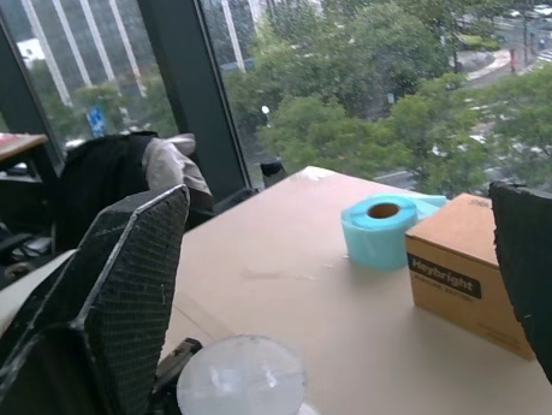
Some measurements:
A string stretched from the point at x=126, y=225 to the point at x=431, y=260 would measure 40 centimeters.
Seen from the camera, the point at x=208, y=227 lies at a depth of 75 centimeters.
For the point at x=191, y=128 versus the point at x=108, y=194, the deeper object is the point at x=191, y=128.
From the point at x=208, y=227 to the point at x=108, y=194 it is 35 centimeters.
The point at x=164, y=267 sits 9 centimeters from the camera.
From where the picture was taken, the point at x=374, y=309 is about 49 centimeters away.
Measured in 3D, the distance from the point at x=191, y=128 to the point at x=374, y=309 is 88 centimeters.
